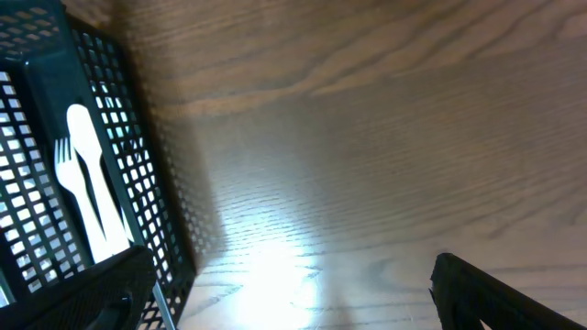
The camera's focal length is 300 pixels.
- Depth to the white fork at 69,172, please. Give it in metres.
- About 0.293 metres
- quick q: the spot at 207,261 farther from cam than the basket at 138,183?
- Yes
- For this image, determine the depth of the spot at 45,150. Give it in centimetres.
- About 29.2 centimetres
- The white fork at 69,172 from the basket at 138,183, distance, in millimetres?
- About 101 millimetres
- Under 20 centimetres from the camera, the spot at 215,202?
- No
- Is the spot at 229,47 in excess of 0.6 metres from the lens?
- No
